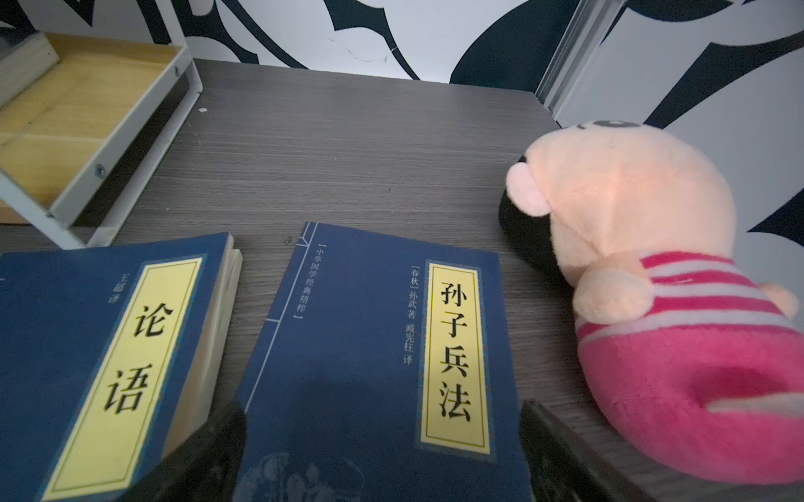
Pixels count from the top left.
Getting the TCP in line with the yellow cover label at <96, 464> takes 10.1 centimeters left and 2.0 centimeters down.
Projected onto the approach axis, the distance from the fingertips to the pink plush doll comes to 2.1 centimeters.
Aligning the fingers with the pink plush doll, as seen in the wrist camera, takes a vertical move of 0.9 centimeters up.
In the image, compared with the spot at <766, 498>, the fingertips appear higher.
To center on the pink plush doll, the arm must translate right.
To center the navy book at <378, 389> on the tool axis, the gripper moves 0.2 centimeters left and 2.5 centimeters down.
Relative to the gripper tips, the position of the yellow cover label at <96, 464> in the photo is lower.
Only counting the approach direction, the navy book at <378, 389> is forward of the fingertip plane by 3.0 centimeters.
